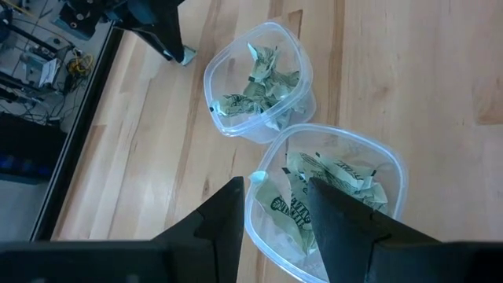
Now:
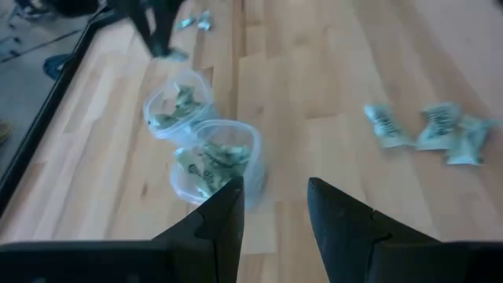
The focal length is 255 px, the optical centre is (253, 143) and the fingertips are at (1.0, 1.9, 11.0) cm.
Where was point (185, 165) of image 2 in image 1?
[267, 202]
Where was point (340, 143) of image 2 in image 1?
out of view
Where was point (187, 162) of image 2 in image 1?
[270, 196]
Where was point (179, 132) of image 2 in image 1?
[256, 127]
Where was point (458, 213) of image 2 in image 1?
out of view
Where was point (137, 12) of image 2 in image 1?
out of view
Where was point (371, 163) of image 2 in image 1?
out of view
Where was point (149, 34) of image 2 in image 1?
out of view
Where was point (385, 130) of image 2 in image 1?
out of view
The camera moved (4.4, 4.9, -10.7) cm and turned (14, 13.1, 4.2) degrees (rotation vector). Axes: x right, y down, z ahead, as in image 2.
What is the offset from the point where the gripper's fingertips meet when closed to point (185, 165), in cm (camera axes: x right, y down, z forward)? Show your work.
In image 1: (267, 202)
Lens distortion: small
With the camera's turn undone = (267, 202) rotated by (-14, -13.1, -4.2) degrees = (214, 275)
Parallax in y = 275 - 165 = 110 px
Pixels from centre = 275 - 143 = 132 px
Depth = (focal length * move down - pixels from centre * move ahead) / parallax = (255 * 4.9 - 132 * (-10.7)) / 110 = (1249.5 - (-1412.4)) / 110 = 2661.9 / 110 = 24.2 cm
Right of the camera = (x - centre x) * depth / focal length = (185 - 253) * 24.2 / 255 = -6.5 cm
Down from the camera = (y - centre y) * depth / focal length = (165 - 143) * 24.2 / 255 = 2.1 cm
From the fingertips = (right, down, depth) - fingertips = (-6.5, 2.1, 24.2) - (1.0, 1.9, 11.0) = (-7.5, 0.2, 13.2) cm
Between the fingers? no
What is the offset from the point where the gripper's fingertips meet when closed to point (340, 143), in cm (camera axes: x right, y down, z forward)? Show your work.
In image 1: out of view, so can't triangulate
Estimated depth: about 26.7 cm
Right of the camera = (x - centre x) * depth / focal length = (340 - 253) * 26.7 / 255 = 9.1 cm
Down from the camera = (y - centre y) * depth / focal length = (143 - 143) * 26.7 / 255 = 0.0 cm
From the fingertips = (right, down, depth) - fingertips = (9.1, 0.0, 26.7) - (1.0, 1.9, 11.0) = (8.1, -1.9, 15.7) cm
Between the fingers? no
